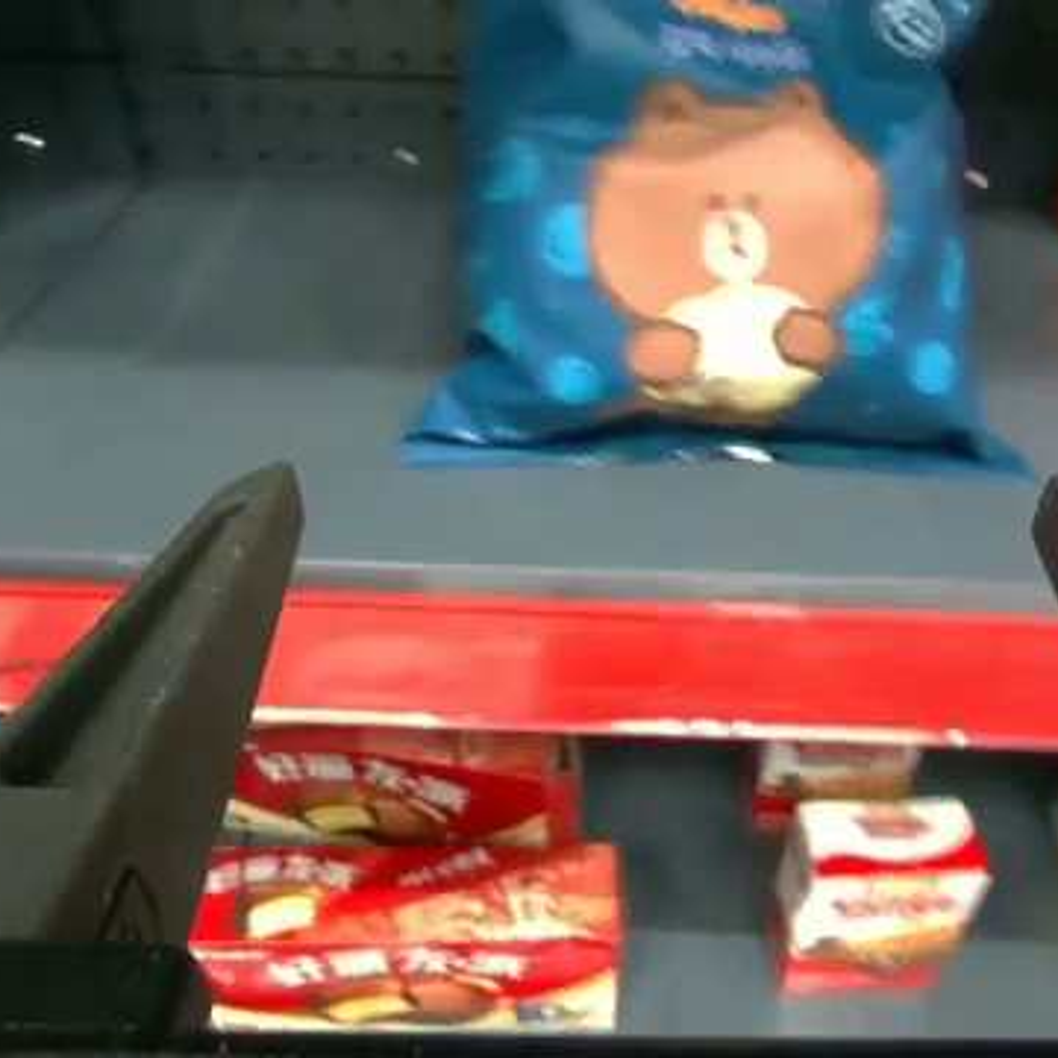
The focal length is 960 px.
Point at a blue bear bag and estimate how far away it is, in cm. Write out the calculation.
Pixel: (712, 201)
Opposite edges: (464, 227), (960, 237)
Apparent size = √((960 - 464)² + (237 - 227)²) = 496 px
Actual size ≈ 15.6 cm
Distance from the camera = focal length · actual size / apparent size = 960 · 15.6 / 496 = 30.2 cm
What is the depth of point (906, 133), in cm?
28.2
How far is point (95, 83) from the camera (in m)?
0.468
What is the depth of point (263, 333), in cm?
38.4
